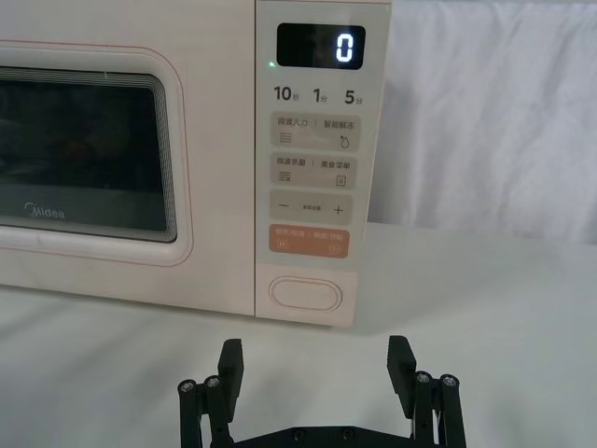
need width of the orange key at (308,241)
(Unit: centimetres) 2.3 cm
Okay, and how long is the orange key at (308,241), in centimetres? 5.8 cm
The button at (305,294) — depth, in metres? 0.290 m
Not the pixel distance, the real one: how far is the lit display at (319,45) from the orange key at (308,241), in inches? 5.1 in
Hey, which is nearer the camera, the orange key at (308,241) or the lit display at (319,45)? the lit display
